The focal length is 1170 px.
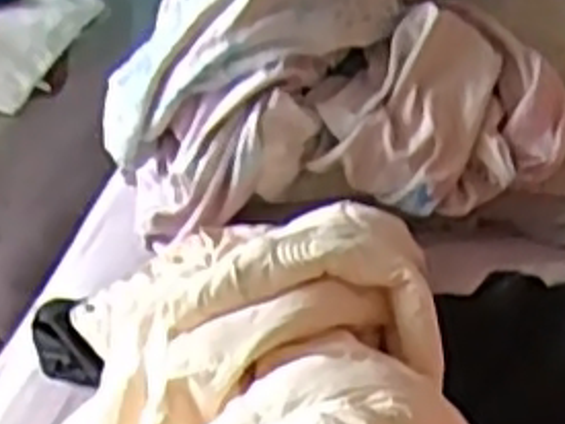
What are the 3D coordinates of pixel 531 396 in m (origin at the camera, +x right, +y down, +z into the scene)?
(0.196, 0.145, 0.918)

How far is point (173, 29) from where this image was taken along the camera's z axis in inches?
46.40

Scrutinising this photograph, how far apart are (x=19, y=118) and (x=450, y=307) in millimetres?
674

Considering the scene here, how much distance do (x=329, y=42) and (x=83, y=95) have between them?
0.486 meters

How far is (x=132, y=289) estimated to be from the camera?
1116 millimetres

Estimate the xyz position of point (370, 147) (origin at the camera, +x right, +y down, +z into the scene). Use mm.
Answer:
(84, -62, 1110)

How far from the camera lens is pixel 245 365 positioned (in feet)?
2.737

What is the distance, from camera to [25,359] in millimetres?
1132

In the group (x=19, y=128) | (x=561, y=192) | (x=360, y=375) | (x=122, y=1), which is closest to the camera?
(x=360, y=375)

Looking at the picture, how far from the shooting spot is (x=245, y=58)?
1121mm

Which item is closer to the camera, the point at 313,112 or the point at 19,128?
the point at 313,112

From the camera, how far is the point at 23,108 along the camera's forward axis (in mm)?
1447

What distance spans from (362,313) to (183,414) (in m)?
0.163

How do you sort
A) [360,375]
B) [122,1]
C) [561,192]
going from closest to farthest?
[360,375] → [561,192] → [122,1]

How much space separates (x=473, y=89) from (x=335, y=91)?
0.439 feet

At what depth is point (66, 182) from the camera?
4.737 feet

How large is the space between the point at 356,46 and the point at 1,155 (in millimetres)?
499

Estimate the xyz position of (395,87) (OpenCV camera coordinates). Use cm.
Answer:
(10.8, -11.9, 110.8)

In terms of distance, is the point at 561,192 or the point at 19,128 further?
the point at 19,128

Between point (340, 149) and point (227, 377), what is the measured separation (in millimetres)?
355

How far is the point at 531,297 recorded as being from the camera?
0.979 meters

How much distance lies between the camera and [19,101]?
56.95 inches
